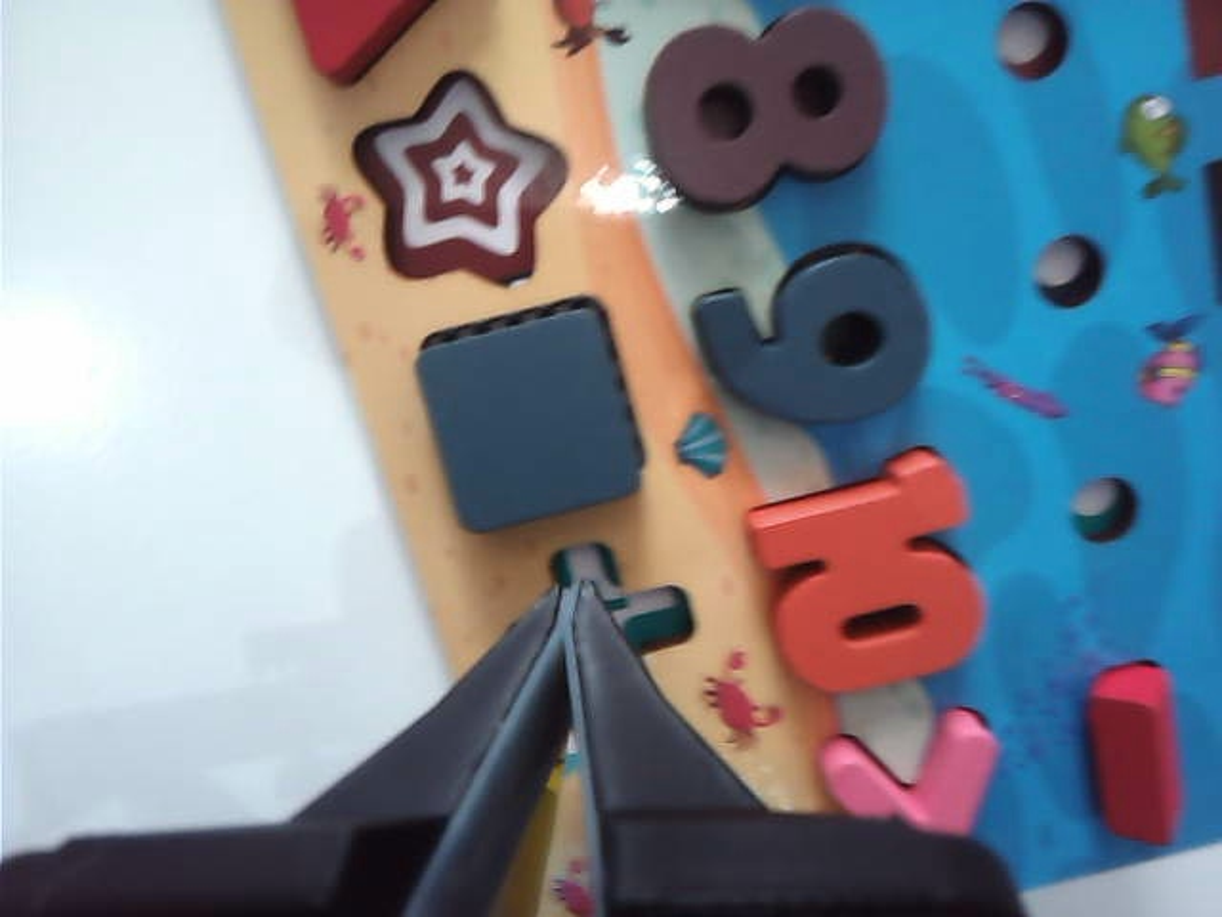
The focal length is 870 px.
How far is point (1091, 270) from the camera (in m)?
0.154
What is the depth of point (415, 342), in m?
0.151
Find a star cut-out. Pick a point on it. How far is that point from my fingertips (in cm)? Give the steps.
Where the fingertips would meet: at (570, 610), depth ≈ 13.7 cm
Star cut-out: at (451, 220), depth ≈ 14.9 cm
Forward = object depth - fingertip depth = 14.9 - 13.7 = 1.2 cm
Right of the fingertips ≈ -2.1 cm
Down from the fingertips ≈ -6.5 cm
Straight-line distance = √(forward² + right² + down²) = √(1.2² + (-2.1)² + (-6.5)²) = 6.9 cm
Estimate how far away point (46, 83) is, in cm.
13.6
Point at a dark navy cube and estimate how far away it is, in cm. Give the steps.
Position in the image: (527, 402)
Edges: (437, 439), (625, 389)
Size in the image = √((625 - 437)² + (439 - 389)²) = 195 px
Actual size ≈ 3.3 cm
Depth = focal length · actual size / size in the image = 870 · 3.3 / 195 = 14.7 cm
